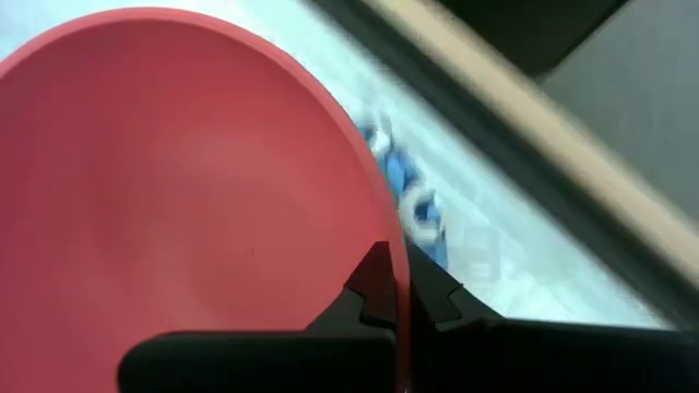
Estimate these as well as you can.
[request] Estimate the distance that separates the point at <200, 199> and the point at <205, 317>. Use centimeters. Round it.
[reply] Around 5cm, point to point.
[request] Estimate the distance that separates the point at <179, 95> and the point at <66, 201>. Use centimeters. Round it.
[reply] Around 6cm, point to point.
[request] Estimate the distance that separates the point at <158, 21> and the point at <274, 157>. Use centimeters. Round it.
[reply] Around 6cm, point to point.
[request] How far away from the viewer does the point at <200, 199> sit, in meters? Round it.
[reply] Close to 0.15m.
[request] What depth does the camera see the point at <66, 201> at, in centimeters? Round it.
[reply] Around 14cm.
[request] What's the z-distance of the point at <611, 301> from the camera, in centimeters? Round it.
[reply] It's about 19cm away.
